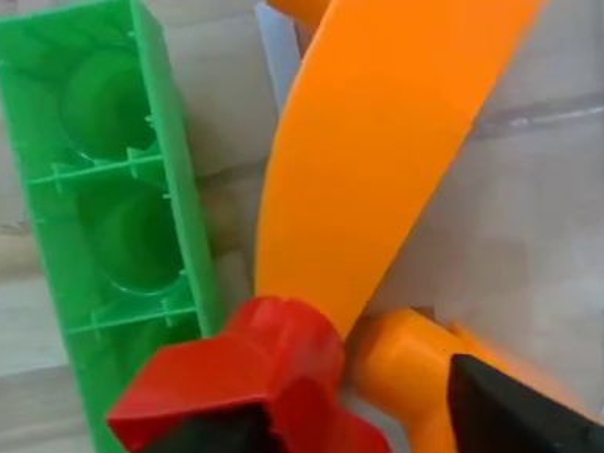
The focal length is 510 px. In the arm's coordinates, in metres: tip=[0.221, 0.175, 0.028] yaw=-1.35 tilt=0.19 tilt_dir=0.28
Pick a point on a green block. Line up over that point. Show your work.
Green block: pixel (118, 235)
Where the gripper would land: (366, 353)
Offset right in the image ≈ -0.059 m
Offset up in the image ≈ 0.030 m
Image right, in the arm's axes = (cos(yaw), sin(yaw)) = (cos(-1.35), sin(-1.35)) = (0.219, -0.976)
Image up, in the arm's axes = (-sin(yaw), cos(yaw)) = (0.976, 0.219)
Move = offset right · image right + offset up · image up = -0.059 · (0.219, -0.976) + 0.030 · (0.976, 0.219) = (0.016, 0.064) m
New position = tip + move = (0.221, 0.175) + (0.016, 0.064) = (0.237, 0.239) m
Distance to move = √(0.016² + 0.064²) = 0.066 m
Already lined up (within 0.02 m)? 0.066 ≥ 0.02, so no
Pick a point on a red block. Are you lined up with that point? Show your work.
Red block: pixel (275, 414)
Where the gripper would land: (366, 353)
Offset right in the image ≈ -0.018 m
Offset up in the image ≈ 0.004 m
Image right, in the arm's axes = (cos(yaw), sin(yaw)) = (cos(-1.35), sin(-1.35)) = (0.219, -0.976)
Image up, in the arm's axes = (-sin(yaw), cos(yaw)) = (0.976, 0.219)
Move = offset right · image right + offset up · image up = -0.018 · (0.219, -0.976) + 0.004 · (0.976, 0.219) = (0.000, 0.018) m
New position = tip + move = (0.221, 0.175) + (0.000, 0.018) = (0.221, 0.193) m
Distance to move = √(0.000² + 0.018²) = 0.018 m
Lined up (within 0.02 m)? 0.018 < 0.02, so yes
